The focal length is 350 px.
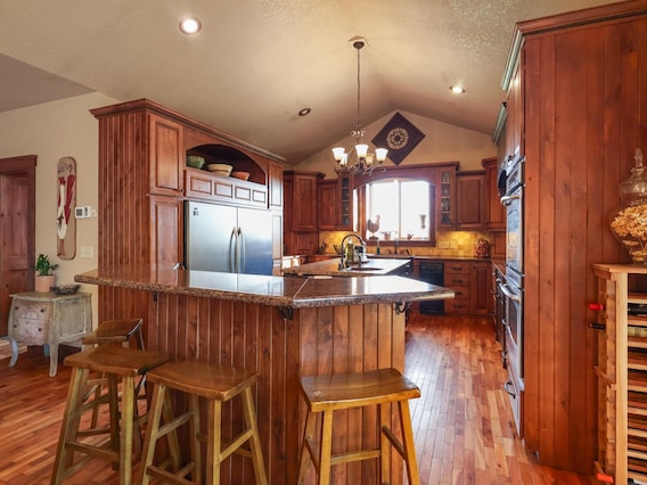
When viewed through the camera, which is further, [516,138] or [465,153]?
[465,153]

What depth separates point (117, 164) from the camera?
10.4 feet

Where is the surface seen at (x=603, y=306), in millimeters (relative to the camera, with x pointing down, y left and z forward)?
(324, -1411, 1761)

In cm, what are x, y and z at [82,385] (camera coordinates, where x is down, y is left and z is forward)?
(68, 115, 166)

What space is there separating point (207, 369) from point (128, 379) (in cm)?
36

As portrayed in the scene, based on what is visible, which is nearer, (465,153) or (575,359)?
(575,359)

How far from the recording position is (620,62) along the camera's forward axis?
5.98 feet

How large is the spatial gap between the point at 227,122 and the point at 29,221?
244 centimetres

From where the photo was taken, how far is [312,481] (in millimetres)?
1481

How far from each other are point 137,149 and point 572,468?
3.82m

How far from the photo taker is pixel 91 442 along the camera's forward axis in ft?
6.98

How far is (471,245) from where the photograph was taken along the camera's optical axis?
6.04 meters

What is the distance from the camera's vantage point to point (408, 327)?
4.95 m

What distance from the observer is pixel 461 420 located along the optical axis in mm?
2419

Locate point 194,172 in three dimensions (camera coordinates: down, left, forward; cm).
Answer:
(-70, 129, 347)

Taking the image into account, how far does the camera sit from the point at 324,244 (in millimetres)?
7141

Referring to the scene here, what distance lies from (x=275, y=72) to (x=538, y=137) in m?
2.87

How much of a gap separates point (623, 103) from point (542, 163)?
47 cm

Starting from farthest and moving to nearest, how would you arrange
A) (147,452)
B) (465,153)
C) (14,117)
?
(465,153), (14,117), (147,452)

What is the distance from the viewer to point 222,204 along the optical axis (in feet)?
12.7

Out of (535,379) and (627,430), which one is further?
(535,379)

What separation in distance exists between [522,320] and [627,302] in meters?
0.54

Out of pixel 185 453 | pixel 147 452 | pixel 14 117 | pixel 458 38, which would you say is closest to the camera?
pixel 147 452
